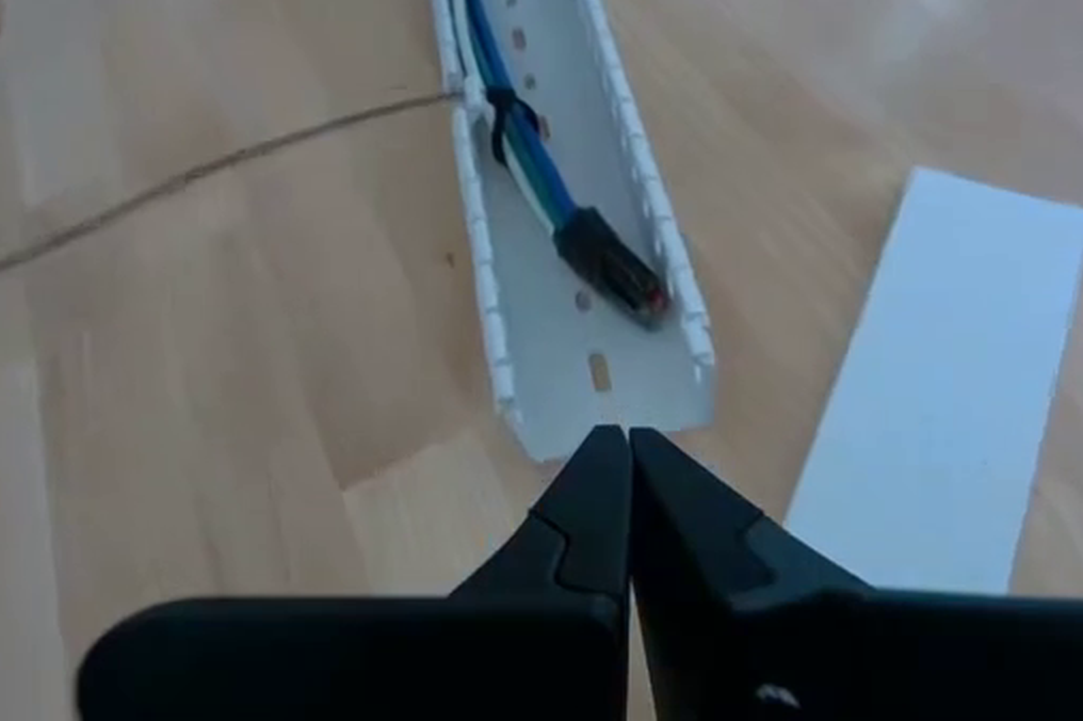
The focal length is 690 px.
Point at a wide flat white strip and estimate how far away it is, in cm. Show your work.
Location: (949, 380)
Opposite edges: (843, 361), (1047, 414)
Size in pixels = √((1047 − 843)² + (414 − 361)²) = 211 px
Actual size ≈ 5.8 cm
Distance from the camera = focal length × actual size ÷ size in pixels = 690 × 5.8 ÷ 211 = 19.0 cm
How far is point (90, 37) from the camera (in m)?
0.332
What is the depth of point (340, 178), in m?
0.282
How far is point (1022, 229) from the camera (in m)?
0.226
